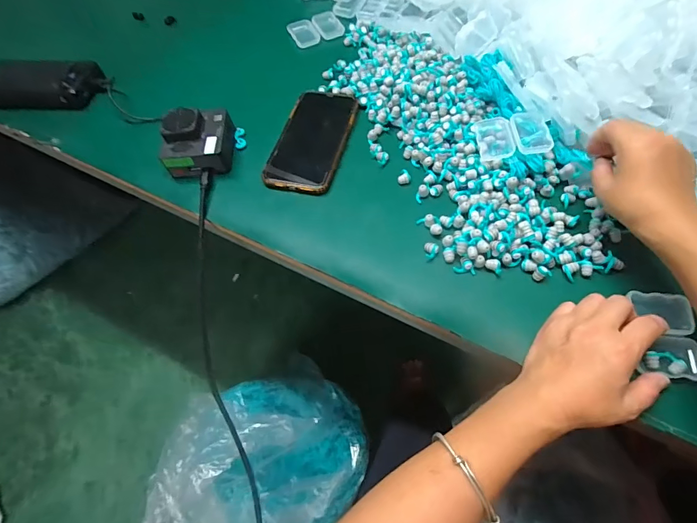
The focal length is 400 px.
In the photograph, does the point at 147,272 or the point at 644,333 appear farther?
the point at 147,272

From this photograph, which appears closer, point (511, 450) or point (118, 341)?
point (511, 450)

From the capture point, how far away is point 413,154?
1.498 feet

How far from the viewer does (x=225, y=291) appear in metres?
1.213

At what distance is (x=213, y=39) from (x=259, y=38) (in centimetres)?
6.9

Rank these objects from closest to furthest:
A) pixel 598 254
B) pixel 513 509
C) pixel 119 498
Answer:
pixel 598 254 → pixel 513 509 → pixel 119 498

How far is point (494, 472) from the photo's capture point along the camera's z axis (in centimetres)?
26.4

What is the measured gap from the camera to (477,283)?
1.244 feet

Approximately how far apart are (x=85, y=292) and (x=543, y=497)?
133.7cm

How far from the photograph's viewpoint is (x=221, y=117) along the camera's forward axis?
1.603 ft

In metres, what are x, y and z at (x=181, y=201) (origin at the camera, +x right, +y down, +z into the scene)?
(-0.188, -0.069, 0.479)

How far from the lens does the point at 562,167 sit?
0.417 metres

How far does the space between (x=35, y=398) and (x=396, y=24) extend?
1207mm

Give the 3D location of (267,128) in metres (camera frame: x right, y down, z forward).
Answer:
(-0.103, -0.175, 0.535)

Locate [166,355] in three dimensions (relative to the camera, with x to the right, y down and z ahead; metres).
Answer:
(-0.504, 0.265, 1.180)

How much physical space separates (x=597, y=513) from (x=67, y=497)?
3.787 feet

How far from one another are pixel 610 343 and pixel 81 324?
1390 millimetres

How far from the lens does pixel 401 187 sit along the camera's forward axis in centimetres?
45.0

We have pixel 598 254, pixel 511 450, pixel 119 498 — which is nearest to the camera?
pixel 511 450

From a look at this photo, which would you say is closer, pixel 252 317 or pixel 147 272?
pixel 252 317

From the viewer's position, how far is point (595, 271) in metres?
0.369

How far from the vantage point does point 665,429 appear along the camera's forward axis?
0.965ft

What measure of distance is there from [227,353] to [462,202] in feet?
2.912
